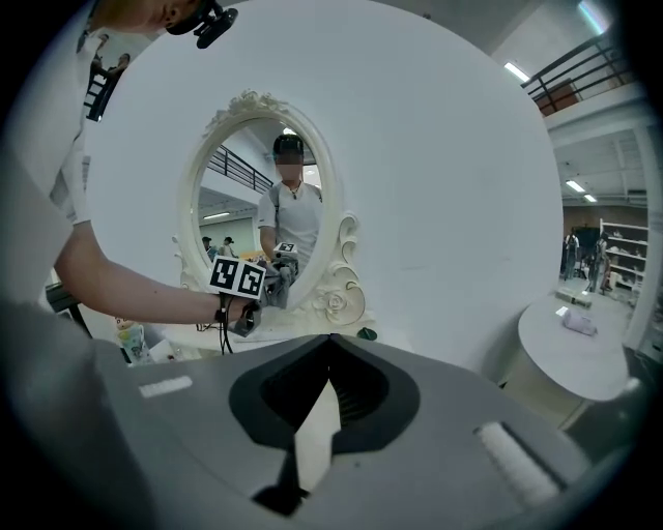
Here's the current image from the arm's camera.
[INFO] depth to the spot at pixel (219, 175): 301.5 centimeters
[INFO] straight-line distance the spot at pixel (219, 175) to the spot at pixel (223, 158): 51.0 centimeters
[INFO] the spot at pixel (452, 169) camera distance: 36.9 centimeters
[INFO] point-to-point distance the spot at pixel (209, 268)–the spot at pixel (269, 274): 25.1 centimeters
[INFO] camera-to-spot at pixel (223, 158) distance: 305.4 centimeters
[INFO] the spot at pixel (229, 290) distance from lens: 23.9 centimeters
[INFO] camera range to the spot at pixel (408, 312): 44.9 centimeters
[INFO] line length the spot at pixel (452, 169) to the spot at pixel (408, 312): 46.9 centimeters
